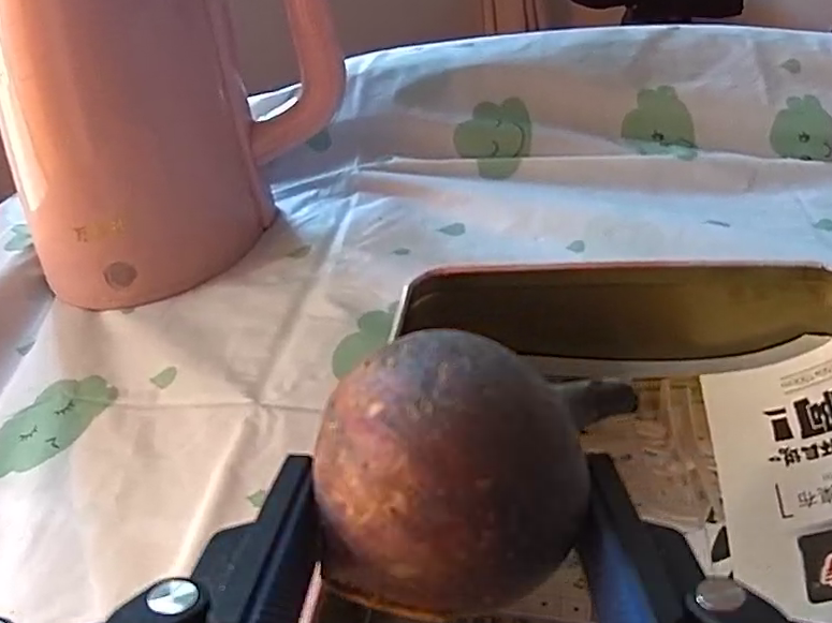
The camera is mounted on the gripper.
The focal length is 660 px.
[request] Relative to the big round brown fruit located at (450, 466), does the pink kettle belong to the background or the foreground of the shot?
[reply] the background
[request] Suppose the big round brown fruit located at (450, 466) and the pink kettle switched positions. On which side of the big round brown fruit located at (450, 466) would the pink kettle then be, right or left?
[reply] right
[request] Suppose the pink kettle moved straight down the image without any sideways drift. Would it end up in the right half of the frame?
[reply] no
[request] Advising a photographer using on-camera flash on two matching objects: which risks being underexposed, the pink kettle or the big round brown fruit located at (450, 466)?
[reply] the pink kettle
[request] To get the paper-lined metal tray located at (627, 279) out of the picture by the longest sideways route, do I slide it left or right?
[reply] left
